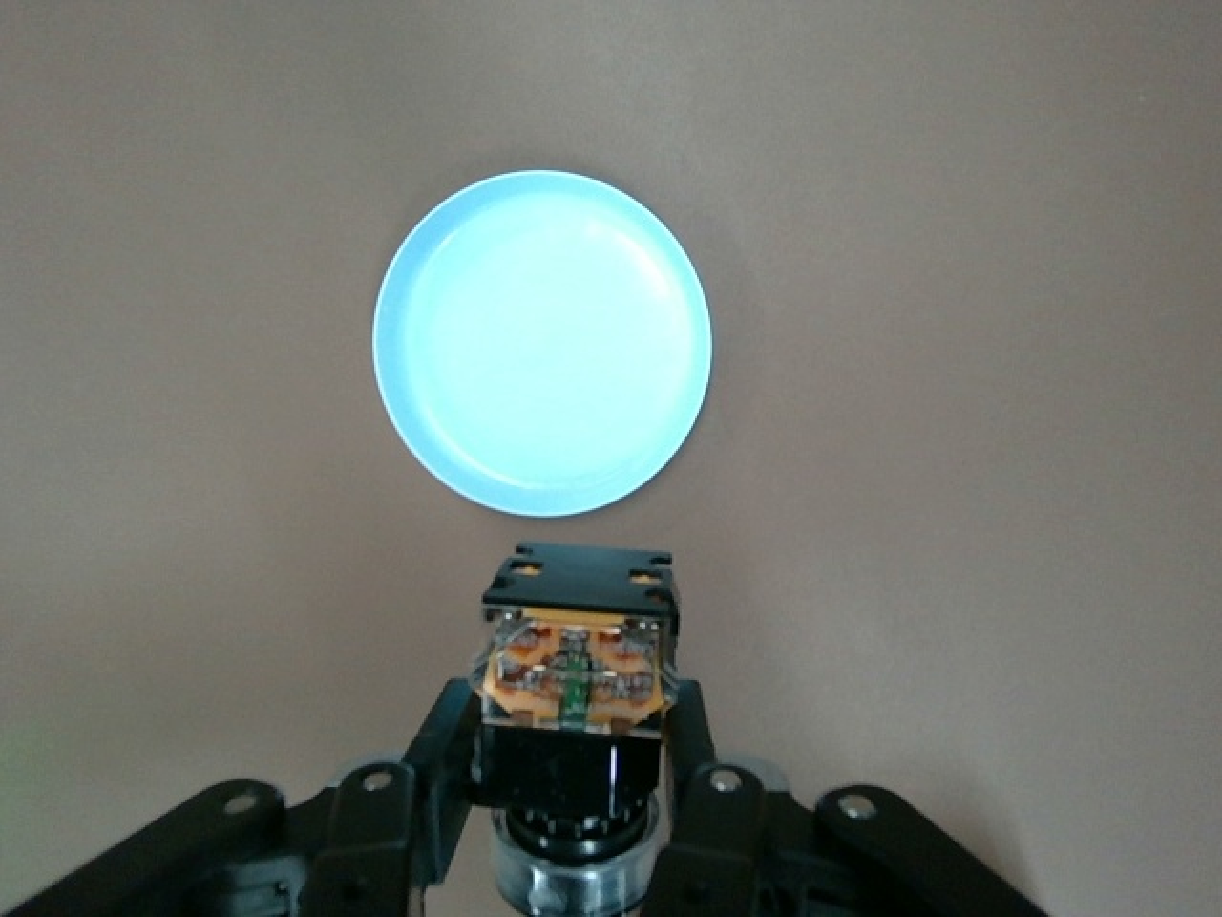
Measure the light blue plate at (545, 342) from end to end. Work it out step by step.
Real size ≈ 18.6 cm
Endpoints: (543, 172), (543, 514)
Size in pixels = 514 − 172 = 342 px
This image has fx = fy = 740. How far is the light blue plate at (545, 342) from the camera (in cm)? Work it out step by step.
Depth = focal length × real size / size in pixels = 740 × 18.6 / 342 = 40.2 cm
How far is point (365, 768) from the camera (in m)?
0.12
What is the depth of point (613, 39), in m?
0.39
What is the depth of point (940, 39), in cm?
38.2
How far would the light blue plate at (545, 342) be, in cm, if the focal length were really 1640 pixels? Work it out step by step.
Depth = focal length × real size / size in pixels = 1640 × 18.6 / 342 = 89.2 cm
